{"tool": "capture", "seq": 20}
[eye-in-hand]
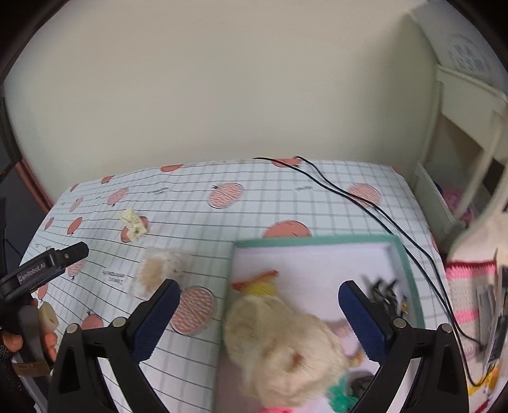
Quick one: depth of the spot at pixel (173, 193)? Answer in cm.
About 38.8 cm.
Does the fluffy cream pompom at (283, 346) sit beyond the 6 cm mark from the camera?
Yes.
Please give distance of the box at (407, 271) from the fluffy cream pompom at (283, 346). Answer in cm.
About 18.7 cm.
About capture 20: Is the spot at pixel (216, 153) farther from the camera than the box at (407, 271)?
Yes.
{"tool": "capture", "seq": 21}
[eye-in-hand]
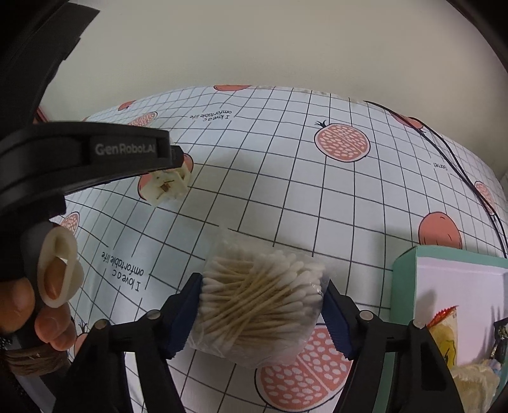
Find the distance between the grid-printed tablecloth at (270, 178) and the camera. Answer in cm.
About 17.0 cm.
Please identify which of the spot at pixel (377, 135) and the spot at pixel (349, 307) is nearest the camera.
The spot at pixel (349, 307).
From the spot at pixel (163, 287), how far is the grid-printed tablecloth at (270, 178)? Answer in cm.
About 12.8 cm.
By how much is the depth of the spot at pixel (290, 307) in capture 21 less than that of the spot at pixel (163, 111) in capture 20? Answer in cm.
30.8 cm.
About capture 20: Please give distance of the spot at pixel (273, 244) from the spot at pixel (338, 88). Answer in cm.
About 35.2 cm.
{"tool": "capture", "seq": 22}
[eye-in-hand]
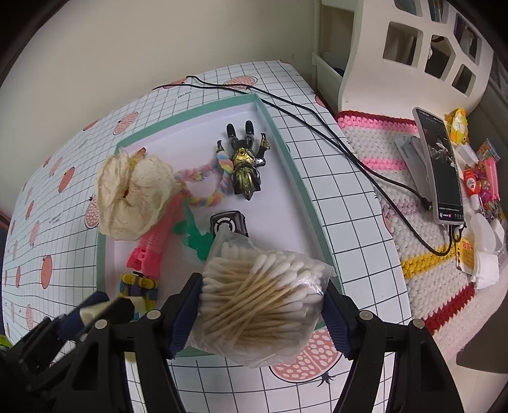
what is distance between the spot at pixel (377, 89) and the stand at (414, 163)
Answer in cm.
About 12.5 cm.
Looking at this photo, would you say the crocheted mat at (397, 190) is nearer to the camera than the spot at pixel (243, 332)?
No.
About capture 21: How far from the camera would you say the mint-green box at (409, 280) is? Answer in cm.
About 9.2 cm.
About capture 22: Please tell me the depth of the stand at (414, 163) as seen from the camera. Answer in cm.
About 20.7 cm.
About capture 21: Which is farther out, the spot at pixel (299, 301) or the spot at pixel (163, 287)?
The spot at pixel (163, 287).
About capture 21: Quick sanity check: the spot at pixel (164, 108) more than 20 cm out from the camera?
Yes.
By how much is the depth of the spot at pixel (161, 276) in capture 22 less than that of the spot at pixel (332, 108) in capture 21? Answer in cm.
4.3 cm.
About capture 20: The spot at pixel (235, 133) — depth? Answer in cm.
About 43.3 cm.
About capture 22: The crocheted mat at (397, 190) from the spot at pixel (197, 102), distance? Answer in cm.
About 35.4 cm.
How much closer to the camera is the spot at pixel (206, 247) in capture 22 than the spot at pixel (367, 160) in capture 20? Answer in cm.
25.0 cm.
